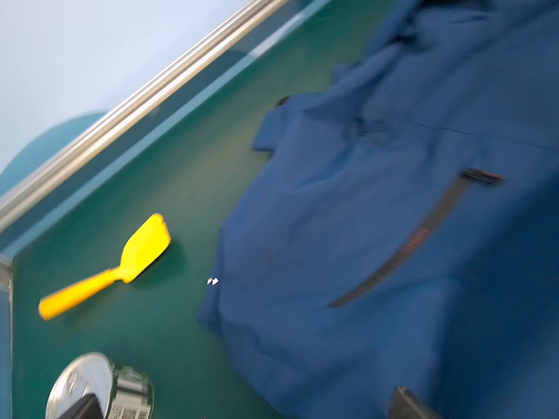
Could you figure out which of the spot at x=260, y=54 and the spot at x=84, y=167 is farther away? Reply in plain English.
In this photo, of the spot at x=260, y=54 and the spot at x=84, y=167, the more distant one is the spot at x=260, y=54.
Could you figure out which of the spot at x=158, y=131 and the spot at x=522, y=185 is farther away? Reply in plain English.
In this photo, of the spot at x=158, y=131 and the spot at x=522, y=185, the more distant one is the spot at x=158, y=131.
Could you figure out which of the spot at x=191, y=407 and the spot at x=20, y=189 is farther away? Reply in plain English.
In this photo, of the spot at x=191, y=407 and the spot at x=20, y=189, the more distant one is the spot at x=20, y=189.
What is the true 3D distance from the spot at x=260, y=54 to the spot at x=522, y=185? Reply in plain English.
The vector from the spot at x=260, y=54 to the spot at x=522, y=185 has a length of 48.5 centimeters.
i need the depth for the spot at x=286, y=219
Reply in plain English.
The distance from the camera to the spot at x=286, y=219 is 26.0 centimeters.
